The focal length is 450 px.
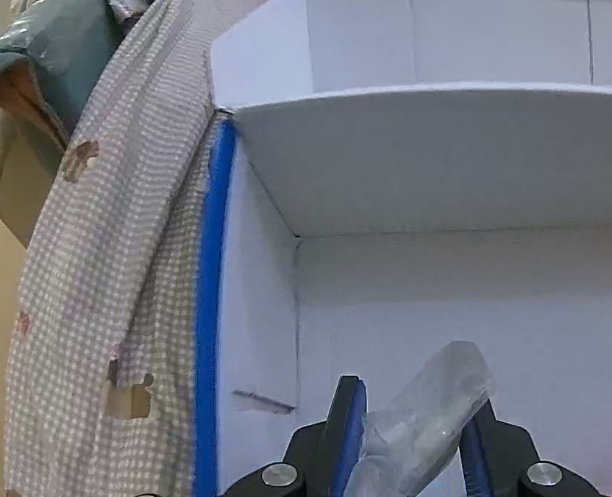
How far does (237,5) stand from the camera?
52.6 cm

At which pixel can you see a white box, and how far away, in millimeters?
[532, 152], 189 millimeters

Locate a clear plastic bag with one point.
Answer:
(430, 423)

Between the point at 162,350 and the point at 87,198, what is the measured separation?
0.498ft

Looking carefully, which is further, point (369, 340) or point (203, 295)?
point (369, 340)

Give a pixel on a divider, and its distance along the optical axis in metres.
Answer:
[532,108], 0.163 metres

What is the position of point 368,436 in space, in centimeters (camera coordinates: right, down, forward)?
(1.4, 4.5, 10.3)

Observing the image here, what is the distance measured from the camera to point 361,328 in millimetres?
260

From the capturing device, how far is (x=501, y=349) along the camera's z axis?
234 mm

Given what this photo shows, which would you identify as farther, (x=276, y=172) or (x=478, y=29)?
(x=478, y=29)

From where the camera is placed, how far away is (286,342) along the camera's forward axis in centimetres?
24.6

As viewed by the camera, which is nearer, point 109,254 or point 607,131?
point 607,131

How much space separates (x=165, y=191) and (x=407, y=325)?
235 millimetres

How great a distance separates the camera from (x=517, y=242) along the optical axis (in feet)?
0.838

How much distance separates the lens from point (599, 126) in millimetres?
164

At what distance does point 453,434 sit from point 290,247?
0.192 metres

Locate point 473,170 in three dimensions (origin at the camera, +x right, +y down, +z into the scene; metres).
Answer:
(0.080, -0.039, 0.208)

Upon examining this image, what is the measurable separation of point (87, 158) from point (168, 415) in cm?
24.1

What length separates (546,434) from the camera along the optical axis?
0.207 metres

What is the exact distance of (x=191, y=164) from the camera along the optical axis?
15.87 inches
